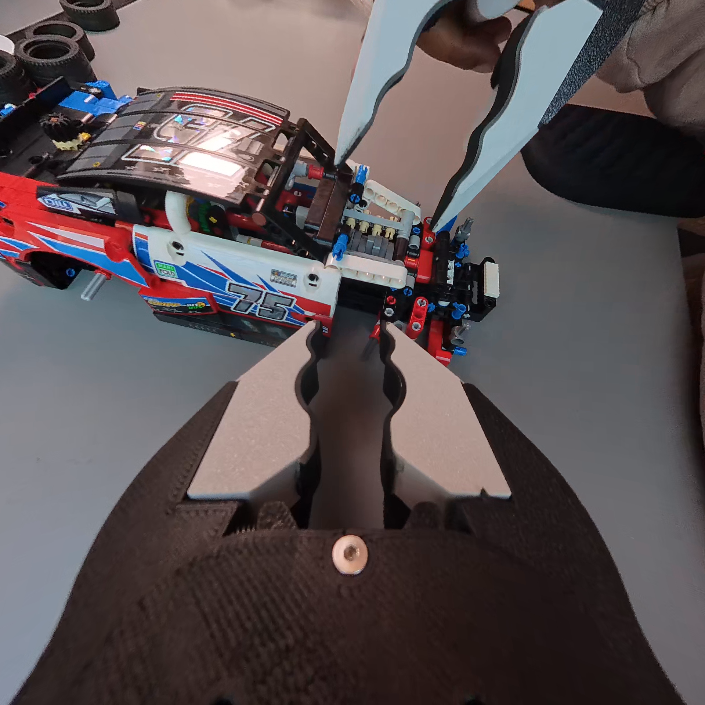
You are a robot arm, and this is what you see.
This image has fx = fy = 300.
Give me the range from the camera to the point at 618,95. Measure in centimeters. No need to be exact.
Estimated at 35 centimeters.
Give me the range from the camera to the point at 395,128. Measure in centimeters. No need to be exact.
Estimated at 27 centimeters.
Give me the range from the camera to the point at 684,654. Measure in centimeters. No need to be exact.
Estimated at 13 centimeters.
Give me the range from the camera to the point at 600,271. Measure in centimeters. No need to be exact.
Estimated at 23 centimeters.
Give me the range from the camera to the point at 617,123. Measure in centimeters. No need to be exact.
Estimated at 28 centimeters.
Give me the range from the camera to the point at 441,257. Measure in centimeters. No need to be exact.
Estimated at 17 centimeters.
